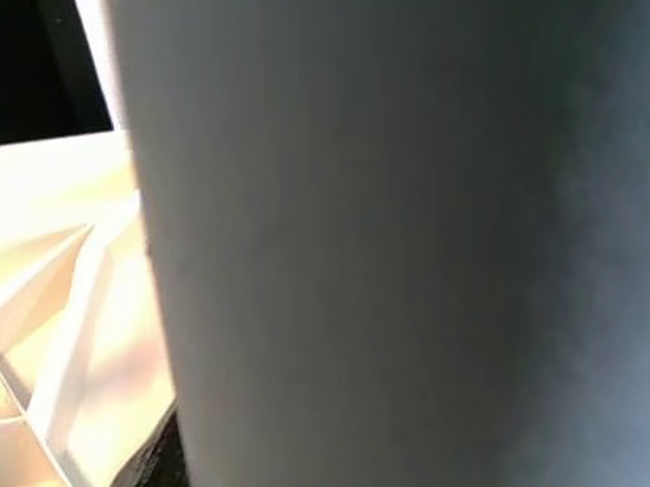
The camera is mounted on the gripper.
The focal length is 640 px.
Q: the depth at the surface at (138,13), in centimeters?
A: 5.2 centimeters
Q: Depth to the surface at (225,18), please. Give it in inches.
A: 1.9 inches
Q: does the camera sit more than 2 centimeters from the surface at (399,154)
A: yes
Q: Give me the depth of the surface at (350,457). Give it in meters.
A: 0.055 meters
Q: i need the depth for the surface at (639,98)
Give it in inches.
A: 1.7 inches
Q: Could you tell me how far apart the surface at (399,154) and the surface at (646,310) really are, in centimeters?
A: 2.3 centimeters
